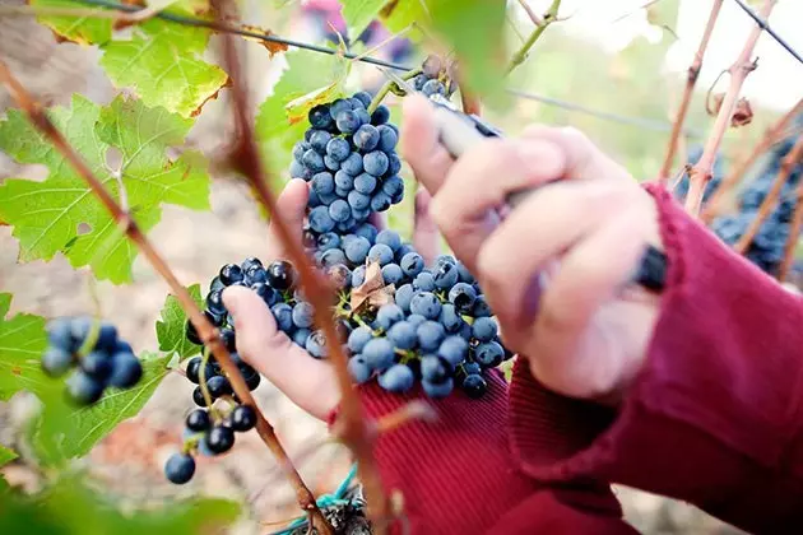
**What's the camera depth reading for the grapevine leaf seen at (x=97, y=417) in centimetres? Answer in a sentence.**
From the viewpoint of this photo, the grapevine leaf seen at (x=97, y=417) is 66.1 cm away.

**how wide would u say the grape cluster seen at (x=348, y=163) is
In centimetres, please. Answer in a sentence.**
The physical width of the grape cluster seen at (x=348, y=163) comes out to 7.7 cm.

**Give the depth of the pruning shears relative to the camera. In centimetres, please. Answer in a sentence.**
The distance between the lens and the pruning shears is 54.8 cm.

